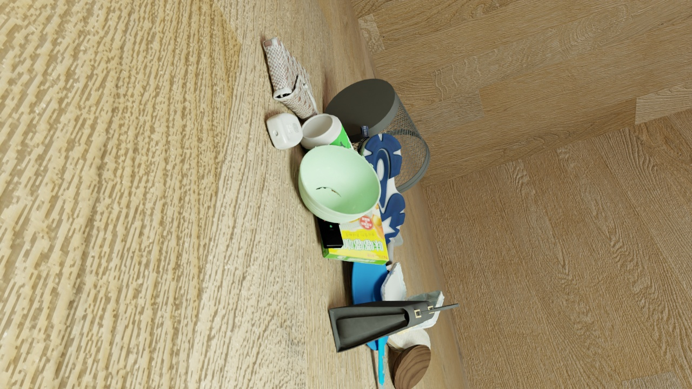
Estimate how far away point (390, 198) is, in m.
1.059
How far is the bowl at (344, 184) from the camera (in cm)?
88.3
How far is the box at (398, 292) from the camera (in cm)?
111.0
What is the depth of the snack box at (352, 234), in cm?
95.6
